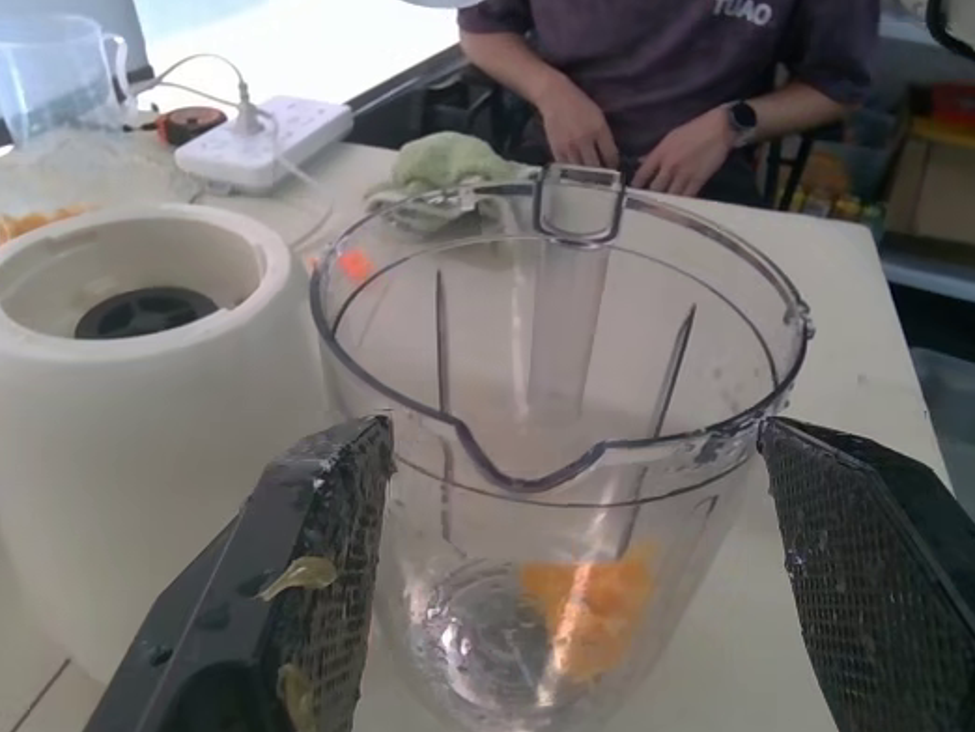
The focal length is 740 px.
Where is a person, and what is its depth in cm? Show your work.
Pixel: (695, 28)
Opposite edges: (480, 69), (873, 69)
Size in pixels = 873 - 480 = 393 px
Actual size ≈ 55.2 cm
Depth = focal length × actual size / size in pixels = 740 × 55.2 / 393 = 103.9 cm
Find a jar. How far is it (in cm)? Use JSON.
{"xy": [565, 475], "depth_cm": 14.4}
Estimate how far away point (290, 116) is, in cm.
71.1
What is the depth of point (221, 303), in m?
0.268
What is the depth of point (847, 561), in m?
0.080
